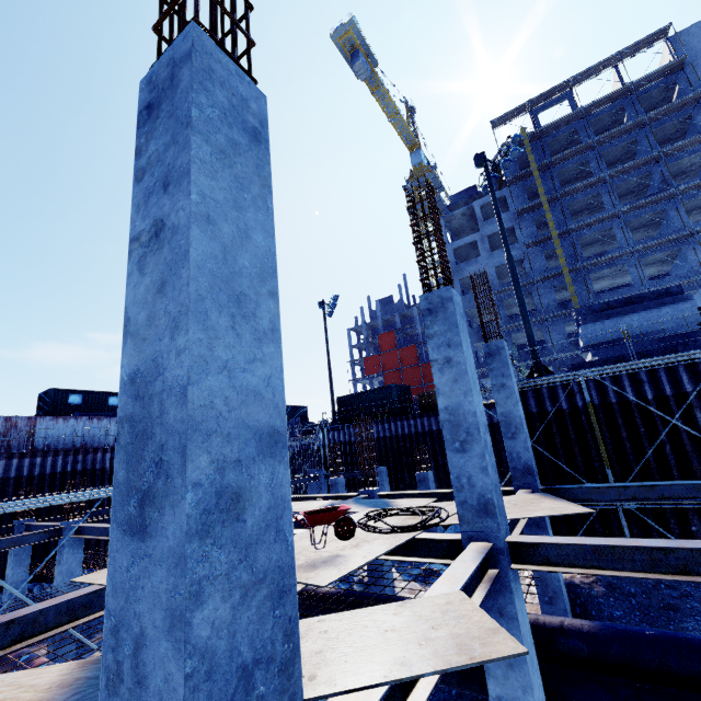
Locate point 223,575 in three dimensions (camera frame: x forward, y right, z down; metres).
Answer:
(1.45, -0.52, 0.93)

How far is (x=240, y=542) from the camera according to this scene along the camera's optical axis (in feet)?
5.09

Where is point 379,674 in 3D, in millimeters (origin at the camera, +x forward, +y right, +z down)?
(2480, 205, 2291)

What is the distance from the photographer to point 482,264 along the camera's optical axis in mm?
39688

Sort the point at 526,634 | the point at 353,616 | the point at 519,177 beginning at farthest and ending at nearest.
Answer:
the point at 519,177, the point at 526,634, the point at 353,616

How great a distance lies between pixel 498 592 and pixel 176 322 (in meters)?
5.77

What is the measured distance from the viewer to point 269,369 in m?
1.96

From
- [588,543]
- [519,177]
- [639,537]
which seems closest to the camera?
[588,543]

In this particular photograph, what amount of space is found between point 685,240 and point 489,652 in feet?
134

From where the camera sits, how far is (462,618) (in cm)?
311

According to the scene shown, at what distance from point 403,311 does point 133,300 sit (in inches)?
2799

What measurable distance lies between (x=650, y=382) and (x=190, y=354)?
14.9 meters

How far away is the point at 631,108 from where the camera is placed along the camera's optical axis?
34.2m

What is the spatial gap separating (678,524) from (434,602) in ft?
40.5

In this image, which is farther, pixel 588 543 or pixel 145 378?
pixel 588 543

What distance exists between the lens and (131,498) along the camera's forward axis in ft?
5.27

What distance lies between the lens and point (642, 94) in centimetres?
3391

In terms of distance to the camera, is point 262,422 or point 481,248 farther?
point 481,248

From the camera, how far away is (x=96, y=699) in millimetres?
2562

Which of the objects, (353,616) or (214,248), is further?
(353,616)

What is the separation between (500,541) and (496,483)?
2.76 ft

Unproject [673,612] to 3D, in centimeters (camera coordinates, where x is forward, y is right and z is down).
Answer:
(882, 812, 660)

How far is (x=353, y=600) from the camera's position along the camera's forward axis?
28.9ft
